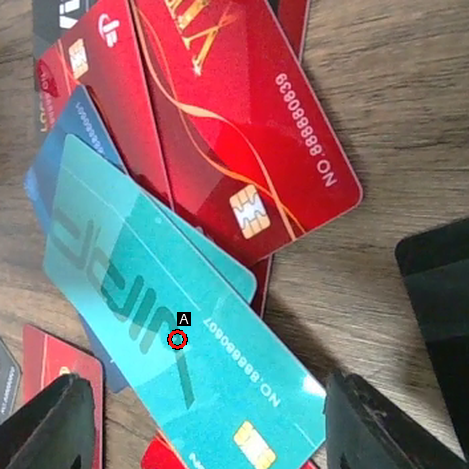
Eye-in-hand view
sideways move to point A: 0.8 cm to the left
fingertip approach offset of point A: 4.1 cm
